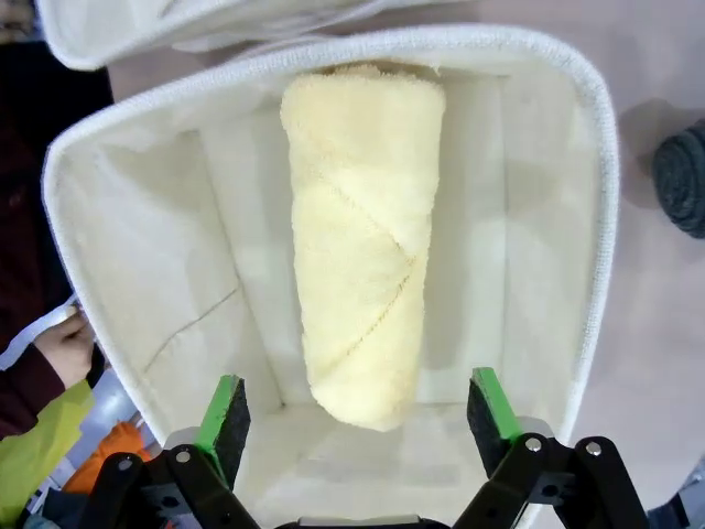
depth from camera for the yellow towel at column 360, row 236
Use m. No need to be exact. Format: JSON
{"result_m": 0.19}
Farther one, the surface at column 112, row 495 or the surface at column 602, row 56? Format: JSON
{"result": "surface at column 602, row 56"}
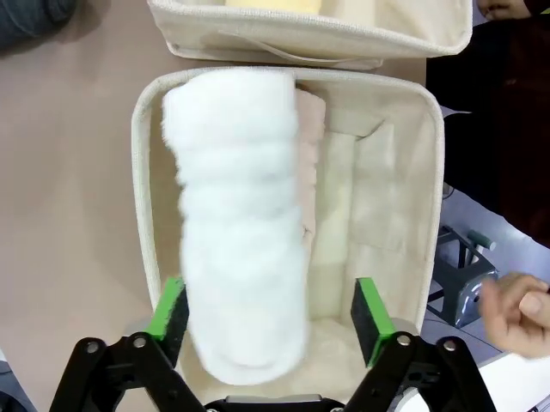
depth from camera for the white towel at column 241, row 241
Use m. No need to be exact. Format: JSON
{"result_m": 0.17}
Farther one, the pale pink towel at column 311, row 120 or the surface at column 259, row 196? Format: JSON
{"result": "pale pink towel at column 311, row 120"}
